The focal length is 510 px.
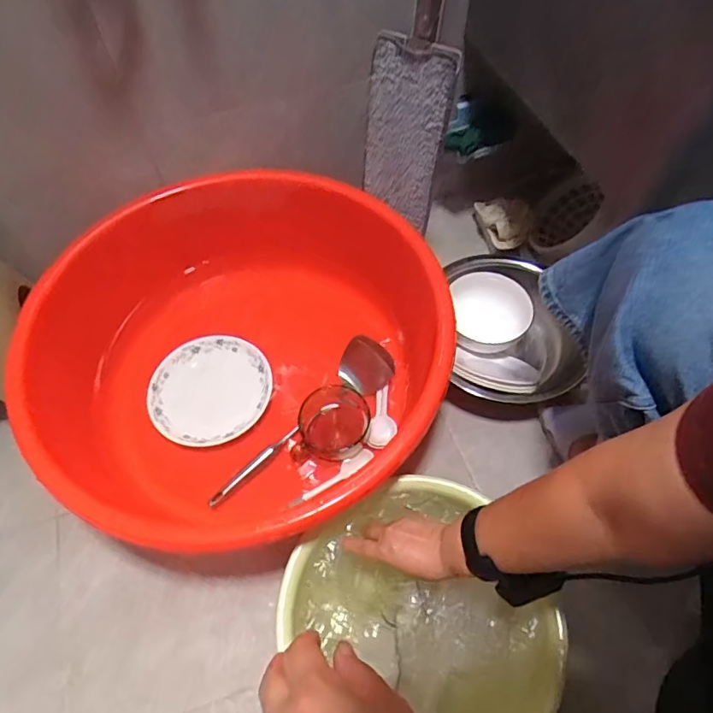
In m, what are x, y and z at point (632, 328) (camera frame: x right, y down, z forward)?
(0.247, -0.025, 0.456)

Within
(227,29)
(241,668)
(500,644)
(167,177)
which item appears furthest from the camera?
(167,177)

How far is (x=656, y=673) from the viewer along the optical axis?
68.5 cm

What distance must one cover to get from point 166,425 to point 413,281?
453 millimetres

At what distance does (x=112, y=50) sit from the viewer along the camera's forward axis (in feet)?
2.190

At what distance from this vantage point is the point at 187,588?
715 mm

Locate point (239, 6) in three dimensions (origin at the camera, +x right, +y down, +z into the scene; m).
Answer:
(-0.162, -0.485, 0.705)

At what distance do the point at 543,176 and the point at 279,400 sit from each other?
0.701 meters

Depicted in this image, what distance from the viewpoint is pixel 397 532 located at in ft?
1.897

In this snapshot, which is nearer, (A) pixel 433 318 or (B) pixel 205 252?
(A) pixel 433 318

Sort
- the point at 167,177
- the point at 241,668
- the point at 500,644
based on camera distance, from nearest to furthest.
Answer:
the point at 500,644, the point at 241,668, the point at 167,177

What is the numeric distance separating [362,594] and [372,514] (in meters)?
0.104

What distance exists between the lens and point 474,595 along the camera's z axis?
2.034ft

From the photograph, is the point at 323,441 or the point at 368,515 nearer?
the point at 368,515

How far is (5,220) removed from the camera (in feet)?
2.713

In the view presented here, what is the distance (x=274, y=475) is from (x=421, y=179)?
512 millimetres

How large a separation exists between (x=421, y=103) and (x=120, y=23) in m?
0.399

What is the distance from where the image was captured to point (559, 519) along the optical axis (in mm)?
400

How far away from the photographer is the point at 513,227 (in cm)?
98.8

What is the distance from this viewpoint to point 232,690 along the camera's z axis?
25.56 inches

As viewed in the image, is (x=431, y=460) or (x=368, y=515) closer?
(x=368, y=515)

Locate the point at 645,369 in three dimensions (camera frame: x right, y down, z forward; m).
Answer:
(0.263, 0.012, 0.463)

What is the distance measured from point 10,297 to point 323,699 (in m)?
0.786
